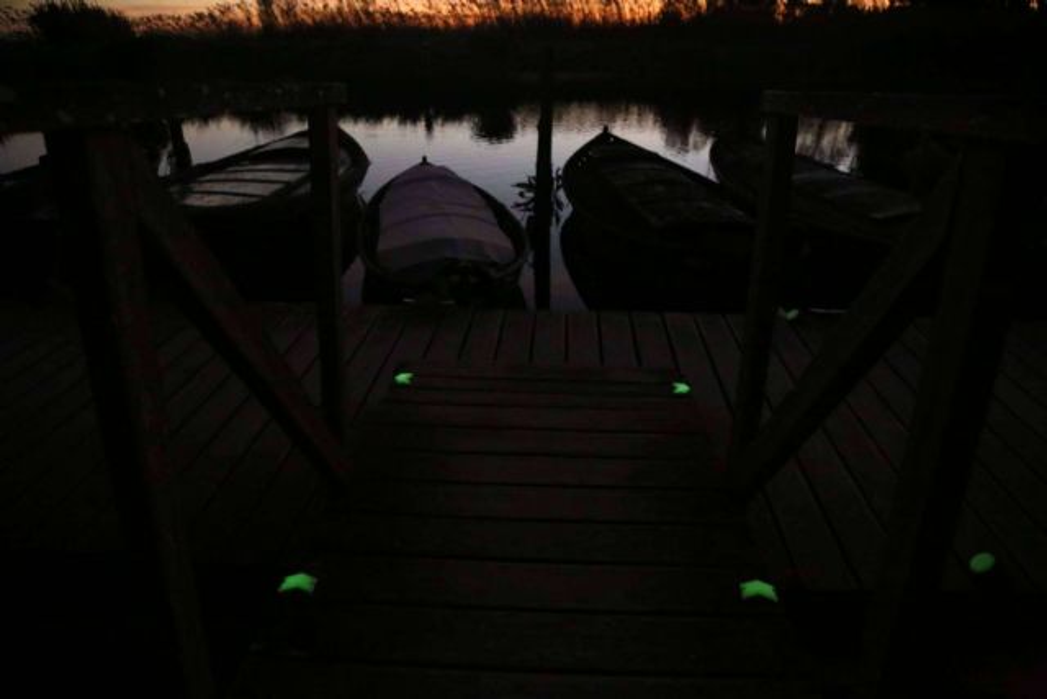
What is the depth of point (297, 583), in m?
2.35
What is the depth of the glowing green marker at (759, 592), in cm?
235.9
